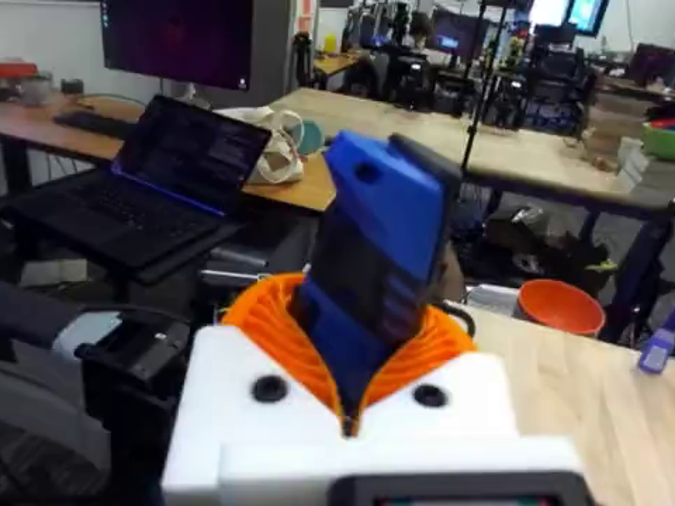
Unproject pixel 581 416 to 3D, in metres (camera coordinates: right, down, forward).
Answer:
(0.319, 0.214, 0.678)

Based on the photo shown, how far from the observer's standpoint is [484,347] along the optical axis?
77.3 cm

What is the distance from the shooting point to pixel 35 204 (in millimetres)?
868

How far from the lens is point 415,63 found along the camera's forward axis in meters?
2.461

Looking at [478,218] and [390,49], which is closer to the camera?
[478,218]

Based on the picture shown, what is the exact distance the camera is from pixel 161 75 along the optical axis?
1748mm

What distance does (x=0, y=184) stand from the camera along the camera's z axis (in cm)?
199.3

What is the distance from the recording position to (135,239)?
32.28 inches

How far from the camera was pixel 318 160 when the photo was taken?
158.8cm

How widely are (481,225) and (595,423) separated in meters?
1.702

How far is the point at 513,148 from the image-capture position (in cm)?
205.9

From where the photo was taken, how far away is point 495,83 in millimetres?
2593

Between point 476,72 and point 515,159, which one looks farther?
point 476,72

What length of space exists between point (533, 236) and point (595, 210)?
1.286 feet

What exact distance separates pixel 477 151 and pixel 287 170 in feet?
3.026

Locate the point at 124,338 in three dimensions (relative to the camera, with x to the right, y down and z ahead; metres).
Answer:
(-0.155, 0.062, 0.373)

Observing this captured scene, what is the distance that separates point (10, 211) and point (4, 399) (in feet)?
1.828

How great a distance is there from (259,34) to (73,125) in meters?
1.235

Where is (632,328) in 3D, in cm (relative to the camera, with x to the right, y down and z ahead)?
(102.7, 26.2, 180.9)

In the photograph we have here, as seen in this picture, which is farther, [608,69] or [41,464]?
[608,69]

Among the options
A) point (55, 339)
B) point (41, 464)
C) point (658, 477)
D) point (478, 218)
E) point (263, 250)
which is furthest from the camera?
point (478, 218)

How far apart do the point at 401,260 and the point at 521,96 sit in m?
2.534

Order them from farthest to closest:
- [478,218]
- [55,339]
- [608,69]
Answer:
1. [608,69]
2. [478,218]
3. [55,339]
